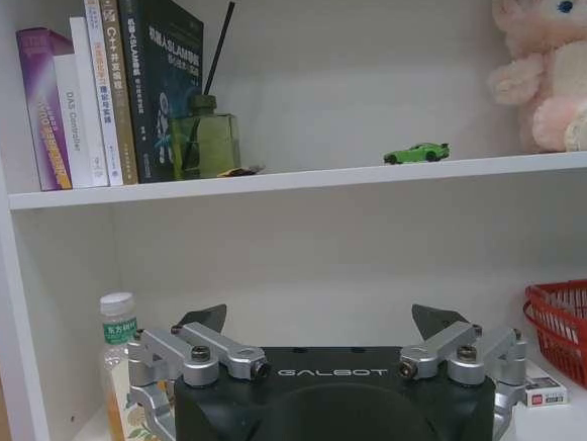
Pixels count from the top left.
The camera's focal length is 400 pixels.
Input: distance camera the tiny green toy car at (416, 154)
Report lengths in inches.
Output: 19.5
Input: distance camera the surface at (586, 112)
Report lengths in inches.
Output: 17.7
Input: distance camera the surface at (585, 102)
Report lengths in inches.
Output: 17.9
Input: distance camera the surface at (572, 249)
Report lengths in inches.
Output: 27.2
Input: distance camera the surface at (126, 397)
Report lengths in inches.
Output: 19.9
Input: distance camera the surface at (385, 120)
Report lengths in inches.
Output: 26.5
